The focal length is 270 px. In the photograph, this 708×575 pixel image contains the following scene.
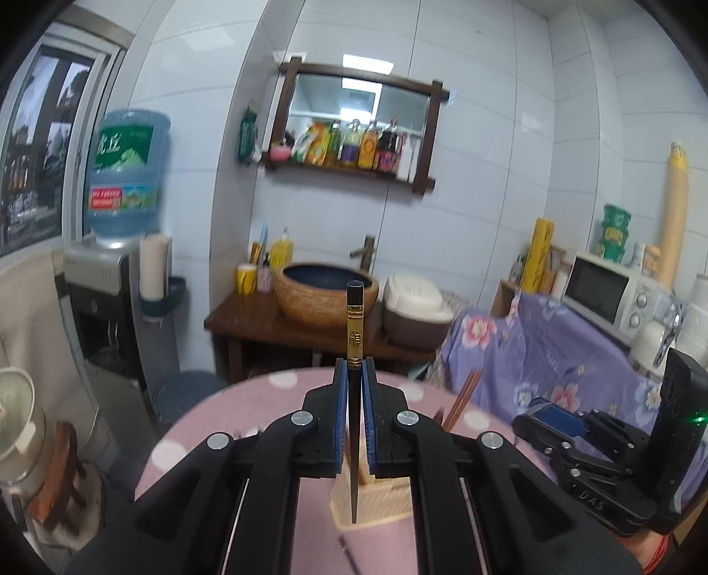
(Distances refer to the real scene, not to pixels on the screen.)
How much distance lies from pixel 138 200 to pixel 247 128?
1.451ft

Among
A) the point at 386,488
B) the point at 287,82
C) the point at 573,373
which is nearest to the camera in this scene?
the point at 386,488

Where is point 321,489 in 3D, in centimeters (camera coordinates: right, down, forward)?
(-5.3, 31.3, 35.9)

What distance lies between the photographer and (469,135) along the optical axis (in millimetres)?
1043

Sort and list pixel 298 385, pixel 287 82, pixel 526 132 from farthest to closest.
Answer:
pixel 526 132 > pixel 287 82 > pixel 298 385

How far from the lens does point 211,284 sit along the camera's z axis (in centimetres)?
84.1

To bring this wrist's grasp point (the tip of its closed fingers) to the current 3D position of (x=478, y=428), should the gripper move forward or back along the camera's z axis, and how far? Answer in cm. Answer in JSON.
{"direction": "forward", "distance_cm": 40.8}

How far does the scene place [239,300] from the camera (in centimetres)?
99.4

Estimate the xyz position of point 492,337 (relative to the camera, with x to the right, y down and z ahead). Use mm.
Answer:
(479, 141, 852)

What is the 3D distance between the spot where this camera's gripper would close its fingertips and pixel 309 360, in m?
1.037

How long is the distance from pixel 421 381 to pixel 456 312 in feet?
0.990

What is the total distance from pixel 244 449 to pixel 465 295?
1397 millimetres

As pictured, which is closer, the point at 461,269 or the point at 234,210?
the point at 234,210

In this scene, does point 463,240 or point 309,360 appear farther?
point 463,240

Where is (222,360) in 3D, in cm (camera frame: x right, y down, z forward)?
(-52.4, 25.2, 96.8)

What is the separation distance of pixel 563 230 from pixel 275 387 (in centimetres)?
140.4

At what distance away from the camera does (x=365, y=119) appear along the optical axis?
1011 millimetres

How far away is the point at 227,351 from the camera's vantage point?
98.8cm

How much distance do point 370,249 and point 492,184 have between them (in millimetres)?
705

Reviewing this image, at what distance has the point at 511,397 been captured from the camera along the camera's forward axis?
0.861m

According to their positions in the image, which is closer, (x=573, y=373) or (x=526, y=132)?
(x=573, y=373)

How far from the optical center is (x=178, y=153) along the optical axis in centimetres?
66.1

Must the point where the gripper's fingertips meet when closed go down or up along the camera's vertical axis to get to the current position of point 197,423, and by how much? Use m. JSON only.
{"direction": "down", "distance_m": 0.210}

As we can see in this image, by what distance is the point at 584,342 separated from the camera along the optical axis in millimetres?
685

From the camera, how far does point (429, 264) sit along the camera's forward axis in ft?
4.132

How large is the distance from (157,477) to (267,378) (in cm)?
36.2

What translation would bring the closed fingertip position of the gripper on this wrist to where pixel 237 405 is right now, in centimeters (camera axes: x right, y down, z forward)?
(-24.4, 19.3, 36.8)
